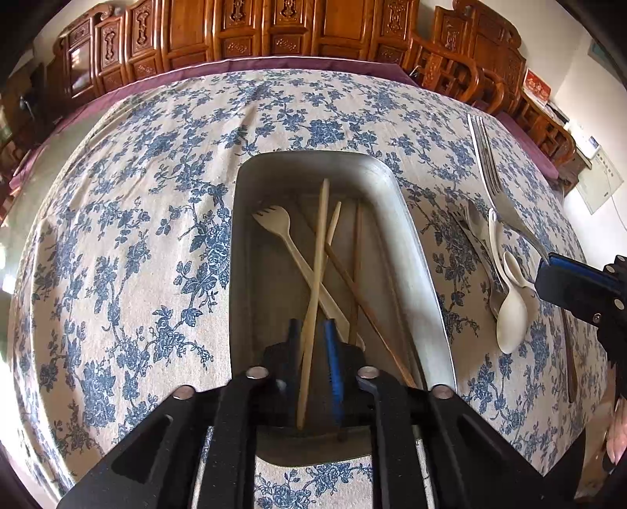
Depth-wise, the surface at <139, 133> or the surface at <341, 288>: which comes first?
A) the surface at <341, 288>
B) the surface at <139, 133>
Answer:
A) the surface at <341, 288>
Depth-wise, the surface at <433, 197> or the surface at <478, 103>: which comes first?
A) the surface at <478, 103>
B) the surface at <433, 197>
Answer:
B) the surface at <433, 197>
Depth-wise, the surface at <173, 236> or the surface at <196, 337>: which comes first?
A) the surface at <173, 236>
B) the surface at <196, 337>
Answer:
B) the surface at <196, 337>
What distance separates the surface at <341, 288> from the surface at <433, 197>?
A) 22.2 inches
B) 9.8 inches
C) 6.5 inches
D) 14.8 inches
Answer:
C) 6.5 inches
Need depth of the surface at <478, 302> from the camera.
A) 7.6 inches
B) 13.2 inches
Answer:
A) 7.6 inches
